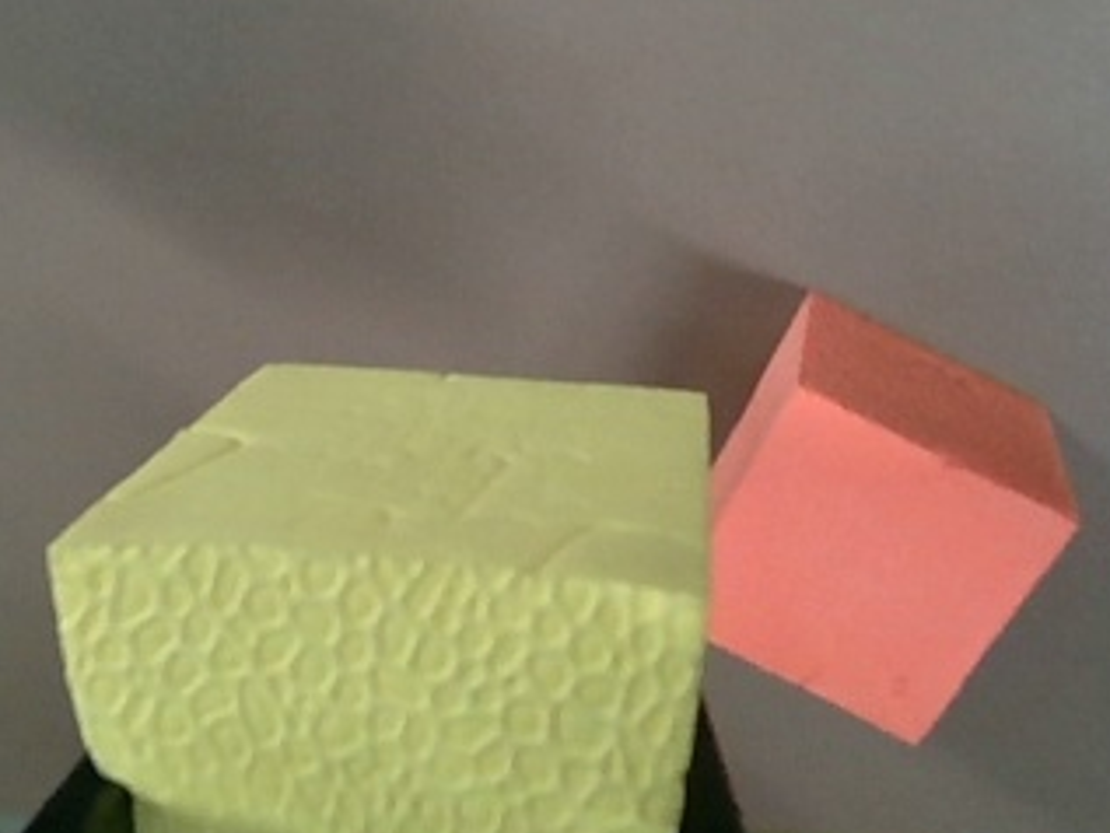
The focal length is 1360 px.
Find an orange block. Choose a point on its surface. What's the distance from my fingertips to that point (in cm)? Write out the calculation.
Where the fingertips would meet: at (416, 797), depth ≈ 16.4 cm
Orange block: at (891, 488), depth ≈ 26.3 cm
Forward = object depth - fingertip depth = 26.3 - 16.4 = 9.9 cm
Right of the fingertips ≈ 8.6 cm
Down from the fingertips ≈ -2.3 cm
Straight-line distance = √(forward² + right² + down²) = √(9.9² + 8.6² + (-2.3)²) = 13.3 cm
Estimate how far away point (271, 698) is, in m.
0.12
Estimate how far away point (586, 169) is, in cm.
32.1
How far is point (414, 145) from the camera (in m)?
0.33
